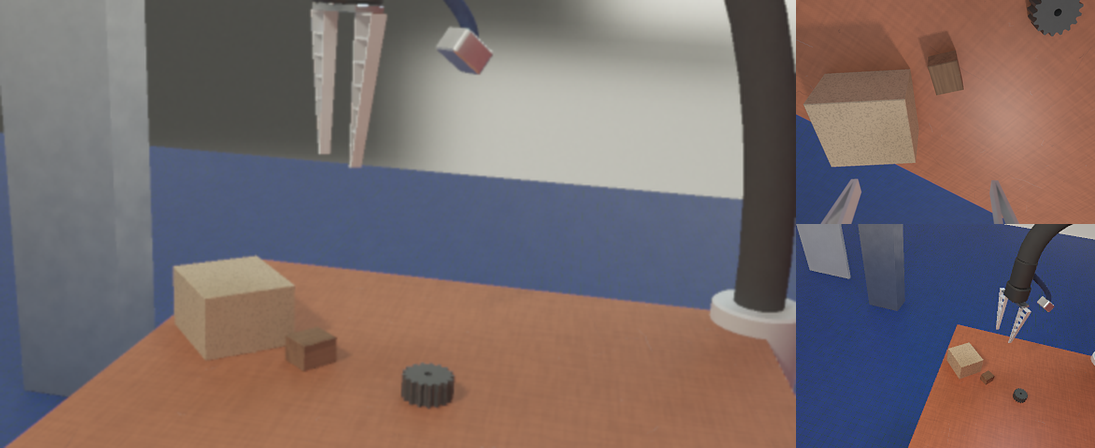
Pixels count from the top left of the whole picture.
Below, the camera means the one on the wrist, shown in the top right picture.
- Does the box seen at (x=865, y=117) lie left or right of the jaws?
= left
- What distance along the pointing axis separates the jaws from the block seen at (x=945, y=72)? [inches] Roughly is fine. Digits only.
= 6
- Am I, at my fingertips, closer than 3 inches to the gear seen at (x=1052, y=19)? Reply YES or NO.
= NO
